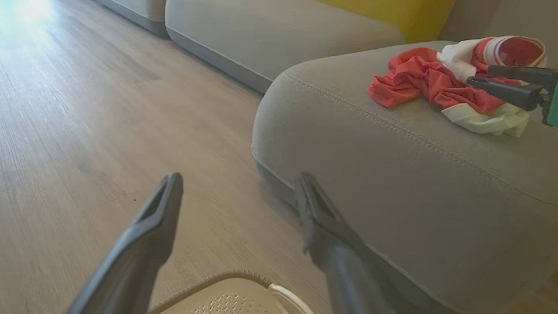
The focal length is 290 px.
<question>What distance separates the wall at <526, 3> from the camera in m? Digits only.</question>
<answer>1.210</answer>
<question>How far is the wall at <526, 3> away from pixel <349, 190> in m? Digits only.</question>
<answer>1.306</answer>
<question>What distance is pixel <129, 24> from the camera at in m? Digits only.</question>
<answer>1.803</answer>
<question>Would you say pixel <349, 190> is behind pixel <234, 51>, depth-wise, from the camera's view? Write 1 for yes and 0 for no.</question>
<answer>0</answer>
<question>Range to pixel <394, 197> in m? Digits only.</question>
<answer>0.500</answer>
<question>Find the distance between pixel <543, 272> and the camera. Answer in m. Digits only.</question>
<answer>0.429</answer>
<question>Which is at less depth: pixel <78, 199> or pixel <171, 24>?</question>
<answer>pixel <78, 199></answer>
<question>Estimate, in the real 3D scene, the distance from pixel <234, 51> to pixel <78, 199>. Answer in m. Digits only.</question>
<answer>0.867</answer>
